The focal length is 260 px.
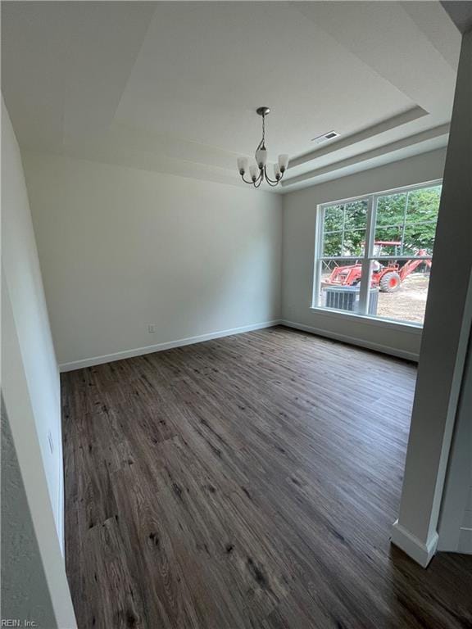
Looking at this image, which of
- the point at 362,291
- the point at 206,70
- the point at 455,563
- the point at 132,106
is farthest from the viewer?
the point at 362,291

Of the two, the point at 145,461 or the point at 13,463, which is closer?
the point at 13,463

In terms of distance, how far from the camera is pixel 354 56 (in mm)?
1784

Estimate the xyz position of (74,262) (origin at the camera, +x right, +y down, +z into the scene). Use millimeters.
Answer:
(-2013, -651, 3279)

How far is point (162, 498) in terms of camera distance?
159cm

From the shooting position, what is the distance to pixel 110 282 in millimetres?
3549

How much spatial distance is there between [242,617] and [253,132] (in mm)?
3597

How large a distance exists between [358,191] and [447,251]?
3.39 metres

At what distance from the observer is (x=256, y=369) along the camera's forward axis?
131 inches

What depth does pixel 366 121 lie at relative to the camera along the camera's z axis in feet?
8.62

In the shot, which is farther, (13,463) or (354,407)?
(354,407)

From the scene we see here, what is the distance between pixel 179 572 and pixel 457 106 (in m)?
2.26

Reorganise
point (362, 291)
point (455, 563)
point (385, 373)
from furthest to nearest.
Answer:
1. point (362, 291)
2. point (385, 373)
3. point (455, 563)

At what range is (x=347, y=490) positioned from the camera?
5.31 feet

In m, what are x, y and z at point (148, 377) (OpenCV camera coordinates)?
(-1.05, 0.76, 3.15)

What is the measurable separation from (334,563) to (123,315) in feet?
11.2

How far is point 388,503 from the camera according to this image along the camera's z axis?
154cm

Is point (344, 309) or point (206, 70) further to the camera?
point (344, 309)

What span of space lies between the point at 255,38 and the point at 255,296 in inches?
145

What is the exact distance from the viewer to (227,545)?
1.32 m

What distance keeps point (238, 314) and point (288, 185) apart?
2.37m

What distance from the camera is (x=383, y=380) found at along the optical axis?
3.01m

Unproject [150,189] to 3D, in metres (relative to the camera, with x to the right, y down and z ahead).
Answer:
(-1.19, -1.74, 3.65)
